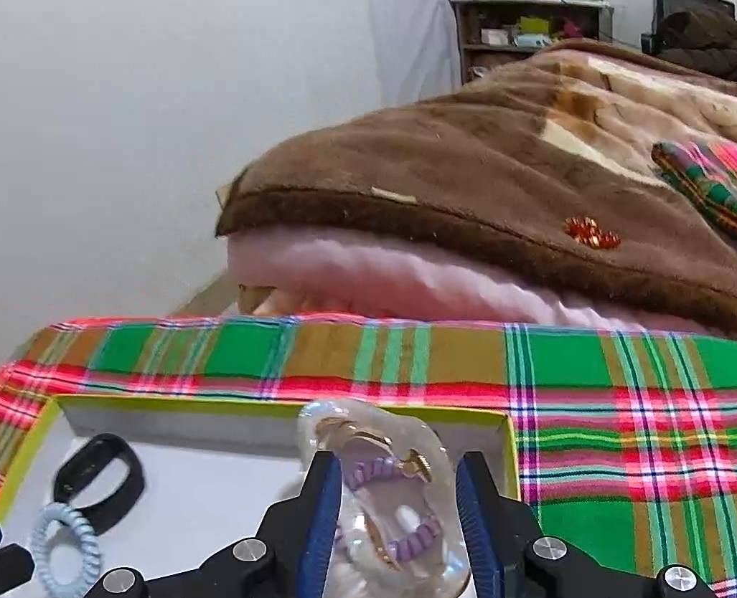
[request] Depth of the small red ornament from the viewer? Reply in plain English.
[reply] Maybe 367 millimetres.
